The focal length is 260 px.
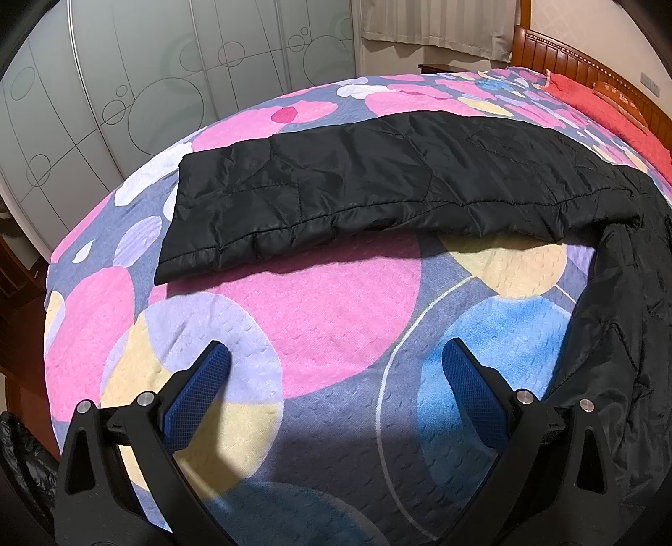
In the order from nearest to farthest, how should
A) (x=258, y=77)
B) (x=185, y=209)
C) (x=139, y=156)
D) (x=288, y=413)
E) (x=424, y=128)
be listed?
(x=288, y=413), (x=185, y=209), (x=424, y=128), (x=139, y=156), (x=258, y=77)

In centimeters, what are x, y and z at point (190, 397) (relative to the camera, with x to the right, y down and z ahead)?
(-5.0, 4.3, 7.1)

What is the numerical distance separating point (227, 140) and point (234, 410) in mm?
248

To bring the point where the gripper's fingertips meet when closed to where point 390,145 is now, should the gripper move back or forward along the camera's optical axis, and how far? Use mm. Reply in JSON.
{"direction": "forward", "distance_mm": 28}

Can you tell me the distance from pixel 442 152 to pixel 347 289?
0.388 feet

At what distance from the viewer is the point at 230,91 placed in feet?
3.95

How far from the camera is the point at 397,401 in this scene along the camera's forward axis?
3.47 inches

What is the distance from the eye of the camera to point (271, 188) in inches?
5.38

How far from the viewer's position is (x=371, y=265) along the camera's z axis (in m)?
0.13

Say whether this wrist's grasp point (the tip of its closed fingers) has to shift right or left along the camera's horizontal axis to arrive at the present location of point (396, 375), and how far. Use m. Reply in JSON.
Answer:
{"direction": "right", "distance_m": 0.024}

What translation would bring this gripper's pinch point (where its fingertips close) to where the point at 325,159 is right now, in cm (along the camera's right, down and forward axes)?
(-0.7, -10.5, 2.0)

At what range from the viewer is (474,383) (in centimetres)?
7.6

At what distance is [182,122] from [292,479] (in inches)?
65.40

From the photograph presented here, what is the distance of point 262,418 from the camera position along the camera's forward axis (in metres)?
0.09

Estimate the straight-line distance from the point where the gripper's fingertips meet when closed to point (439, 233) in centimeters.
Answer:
8.1

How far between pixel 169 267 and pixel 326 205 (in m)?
0.09

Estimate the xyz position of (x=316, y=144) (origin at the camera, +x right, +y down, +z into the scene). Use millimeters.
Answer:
(-14, -87, 162)

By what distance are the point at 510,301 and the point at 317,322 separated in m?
0.10

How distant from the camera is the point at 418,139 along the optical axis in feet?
0.54

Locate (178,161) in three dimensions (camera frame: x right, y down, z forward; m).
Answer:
(-0.164, -0.114, 0.215)

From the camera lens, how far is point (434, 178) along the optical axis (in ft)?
0.45

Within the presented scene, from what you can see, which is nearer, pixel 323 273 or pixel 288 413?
pixel 288 413

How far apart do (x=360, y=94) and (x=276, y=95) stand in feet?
5.14

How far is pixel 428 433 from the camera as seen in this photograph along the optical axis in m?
0.08

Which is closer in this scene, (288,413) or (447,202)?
(288,413)

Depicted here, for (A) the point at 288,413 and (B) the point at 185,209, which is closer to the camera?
(A) the point at 288,413

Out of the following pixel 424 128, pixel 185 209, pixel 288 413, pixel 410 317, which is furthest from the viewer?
pixel 424 128
